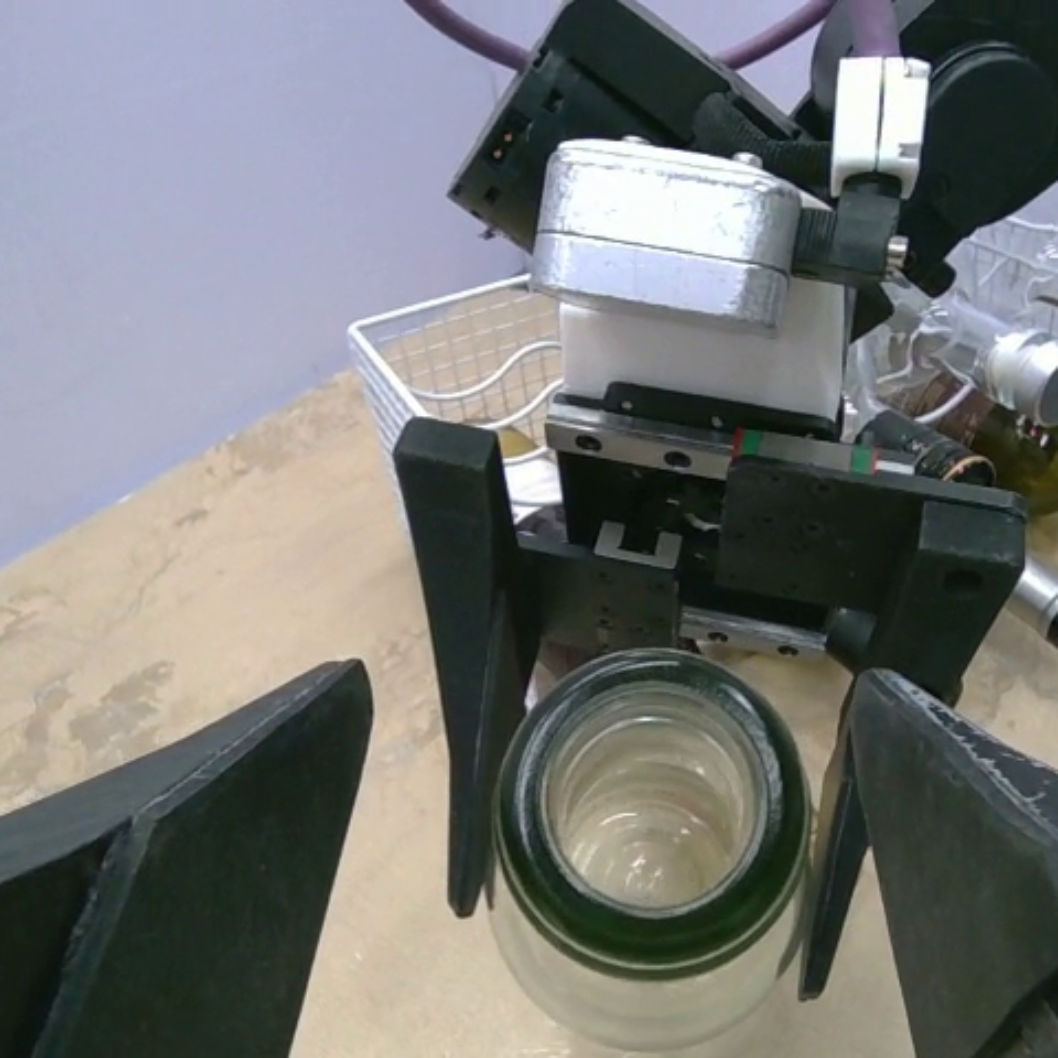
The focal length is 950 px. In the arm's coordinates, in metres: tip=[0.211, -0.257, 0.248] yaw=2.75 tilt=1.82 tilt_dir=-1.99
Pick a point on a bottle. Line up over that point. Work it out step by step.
Bottle: pixel (1050, 461)
Going straight down, the gripper lands: below the image
Offset right in the image ~ 0.207 m
Offset up in the image ~ 0.341 m
Image right, in the arm's axes = (cos(yaw), sin(yaw)) = (cos(2.75), sin(2.75)) = (-0.924, 0.382)
Image up, in the arm's axes = (-sin(yaw), cos(yaw)) = (-0.382, -0.924)
Move = offset right * image right + offset up * image up = 0.207 * (-0.924, 0.382) + 0.341 * (-0.382, -0.924) = (-0.322, -0.236) m
Goal = tip + move = (0.211, -0.257) + (-0.322, -0.236) = (-0.111, -0.493) m
Distance to move = sqrt((-0.322)**2 + (-0.236)**2) = 0.399 m
Lined up to begin with (within 0.02 m)? 0.399 >= 0.02, so no
